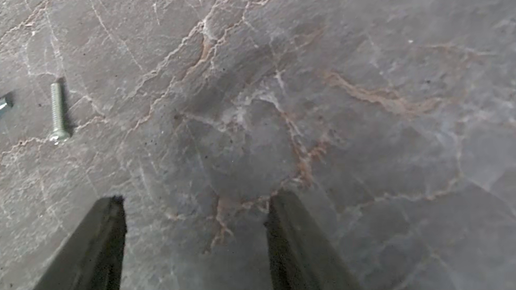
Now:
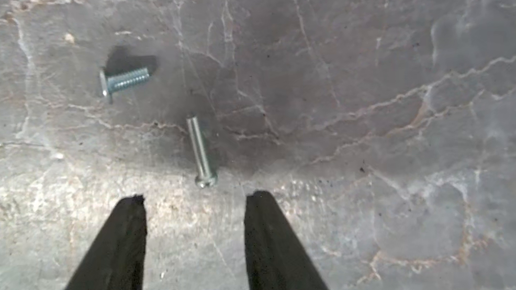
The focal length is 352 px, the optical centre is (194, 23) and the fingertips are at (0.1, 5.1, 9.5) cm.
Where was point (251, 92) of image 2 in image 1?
[78, 87]
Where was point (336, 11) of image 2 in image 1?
[120, 0]
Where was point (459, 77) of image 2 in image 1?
[224, 2]
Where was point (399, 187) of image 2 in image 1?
[213, 121]
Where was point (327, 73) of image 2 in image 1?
[126, 47]
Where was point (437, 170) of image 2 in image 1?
[240, 90]
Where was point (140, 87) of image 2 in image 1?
[7, 116]
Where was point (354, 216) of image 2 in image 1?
[184, 168]
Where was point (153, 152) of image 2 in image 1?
[21, 169]
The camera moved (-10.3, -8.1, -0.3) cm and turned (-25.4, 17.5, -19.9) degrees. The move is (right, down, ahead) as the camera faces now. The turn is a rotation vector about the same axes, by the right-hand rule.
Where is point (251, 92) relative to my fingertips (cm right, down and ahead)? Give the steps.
Same point in image 1: (78, 87)
Lens distortion: small
Without the rotation = (78, 87) rotated by (25.4, -17.5, 19.9) degrees = (-57, -150)
Parallax in x = -57 - 251 = -308 px
Pixels from centre = -57 - 194 = -251 px
Depth = (focal length · move right - pixels from centre · move ahead) / parallax = (352 · (-10.3) - (-251) · (-0.3)) / (-308) = (-3625.6 - 75.3) / (-308) = -3700.9 / (-308) = 12.0 cm
Right of the camera ≈ 1.9 cm
Down from the camera ≈ 2.2 cm
Offset = (right, down, depth) - fingertips = (1.9, 2.2, 12.0) - (0.1, 5.1, 9.5) = (1.8, -2.9, 2.5) cm
If I closed now, would that point be between the fingertips? no
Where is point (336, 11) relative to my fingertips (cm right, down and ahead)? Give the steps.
Same point in image 1: (120, 0)
Lens distortion: small
Without the rotation = (120, 0) rotated by (25.4, -17.5, 19.9) degrees = (21, -243)
Parallax in x = 21 - 336 = -315 px
Pixels from centre = 21 - 194 = -173 px
Depth = (focal length · move right - pixels from centre · move ahead) / parallax = (352 · (-10.3) - (-173) · (-0.3)) / (-315) = (-3625.6 - 51.9) / (-315) = -3677.5 / (-315) = 11.7 cm
Right of the camera = (x - centre x) · depth / focal length = (336 - 194) · 11.7 / 352 = 4.7 cm
Down from the camera = (y - centre y) · depth / focal length = (11 - 23) · 11.7 / 352 = -0.4 cm
Offset = (right, down, depth) - fingertips = (4.7, -0.4, 11.7) - (0.1, 5.1, 9.5) = (4.6, -5.5, 2.2) cm
If I closed now, would that point be between the fingertips? no
